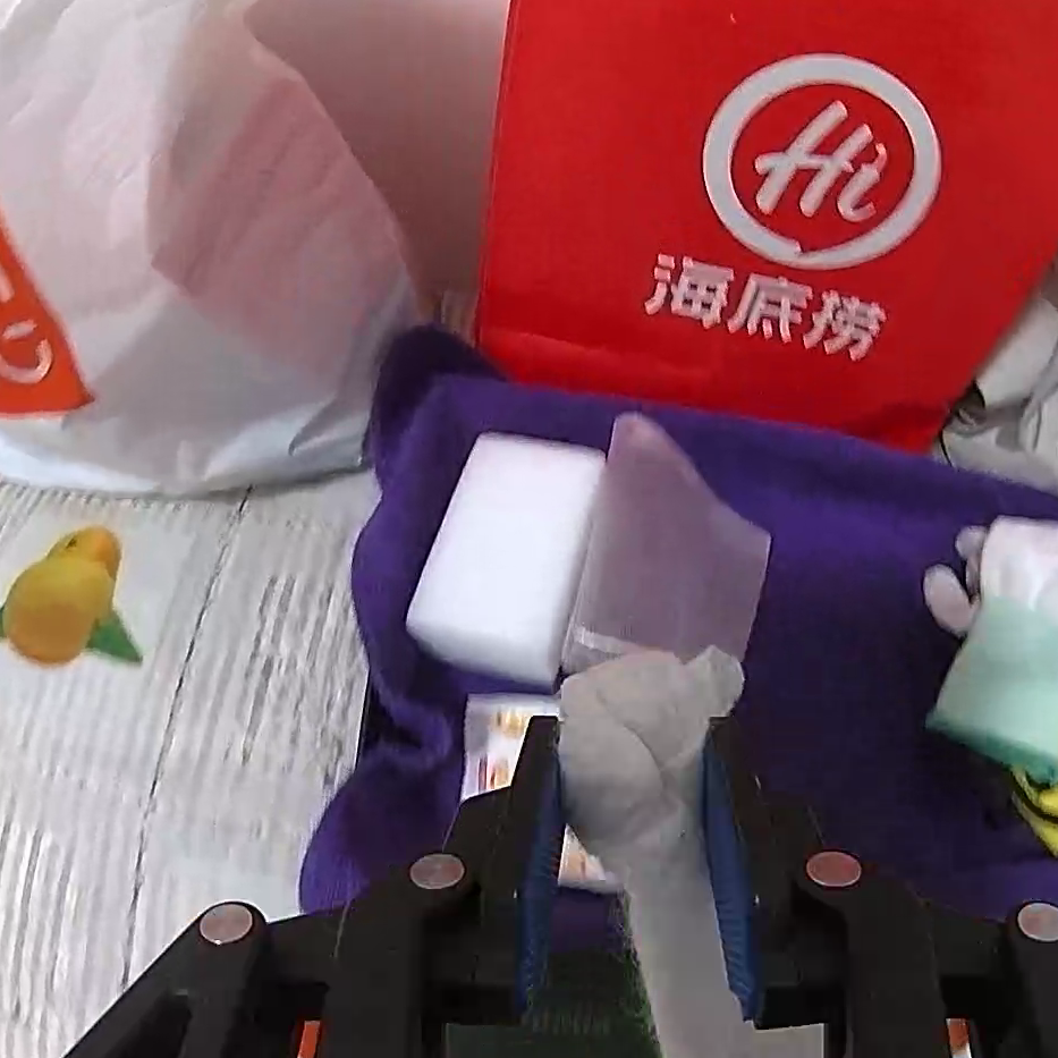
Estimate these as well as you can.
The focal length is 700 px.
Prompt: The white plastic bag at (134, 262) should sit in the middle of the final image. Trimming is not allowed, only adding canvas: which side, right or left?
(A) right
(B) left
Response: (B) left

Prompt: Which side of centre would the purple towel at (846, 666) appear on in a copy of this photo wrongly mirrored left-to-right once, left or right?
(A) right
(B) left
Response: (B) left

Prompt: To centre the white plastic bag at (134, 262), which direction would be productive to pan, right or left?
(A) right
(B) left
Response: (B) left

